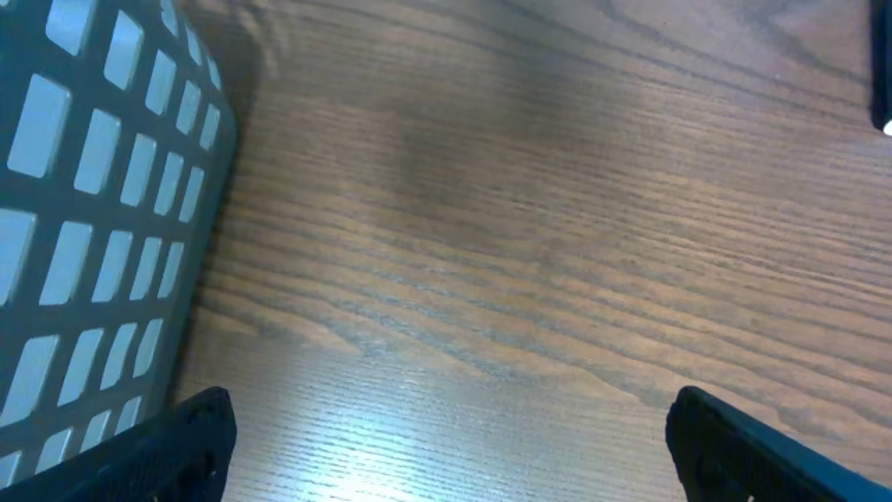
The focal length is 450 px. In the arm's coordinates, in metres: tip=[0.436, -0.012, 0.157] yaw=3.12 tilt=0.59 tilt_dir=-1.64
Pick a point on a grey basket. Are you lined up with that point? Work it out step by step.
Grey basket: pixel (119, 120)
Where the gripper would land: (437, 349)
Error right in the picture ≈ -0.109 m
Error up in the picture ≈ 0.083 m
Picture right, in the arm's axes = (cos(yaw), sin(yaw)) = (cos(3.12), sin(3.12)) = (-1.000, 0.022)
Picture up, in the arm's axes = (-sin(yaw), cos(yaw)) = (-0.022, -1.000)
Move = error right × picture right + error up × picture up = -0.109 × (-1.000, 0.022) + 0.083 × (-0.022, -1.000) = (0.107, -0.085) m
Goal = tip + move = (0.436, -0.012) + (0.107, -0.085) = (0.543, -0.097) m
Distance to move = √(0.107² + (-0.085)²) = 0.137 m
Lined up (within 0.02 m)? 0.137 ≥ 0.02, so no
